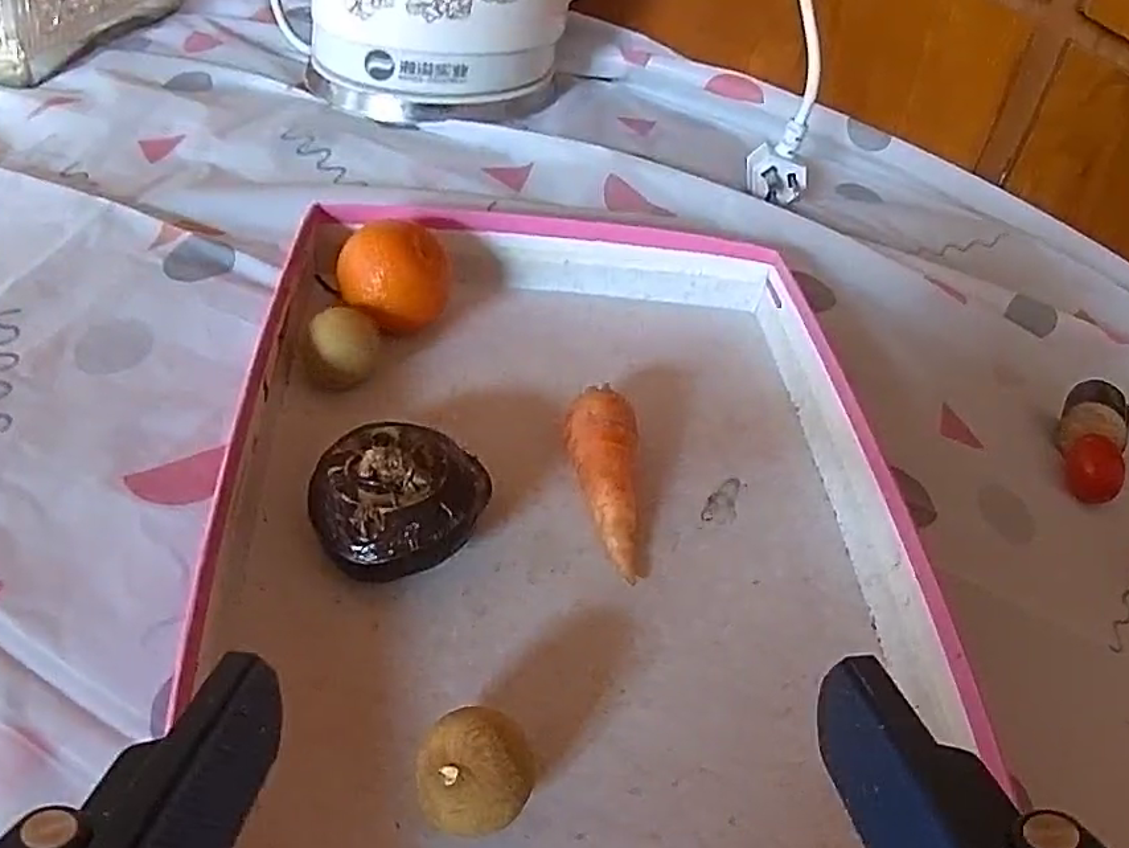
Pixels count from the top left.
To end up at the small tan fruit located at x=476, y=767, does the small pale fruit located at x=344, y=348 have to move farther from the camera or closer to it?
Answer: closer
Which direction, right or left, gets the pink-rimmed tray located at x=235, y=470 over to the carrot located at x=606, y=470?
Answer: right
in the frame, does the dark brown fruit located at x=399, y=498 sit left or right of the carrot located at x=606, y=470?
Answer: left
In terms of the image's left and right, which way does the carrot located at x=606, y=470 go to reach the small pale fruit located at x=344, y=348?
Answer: left
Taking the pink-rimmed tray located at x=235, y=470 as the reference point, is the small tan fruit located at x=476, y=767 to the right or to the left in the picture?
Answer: right
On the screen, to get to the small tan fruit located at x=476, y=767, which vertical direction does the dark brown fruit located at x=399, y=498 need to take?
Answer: down
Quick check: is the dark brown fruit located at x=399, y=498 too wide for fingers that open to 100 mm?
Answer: no
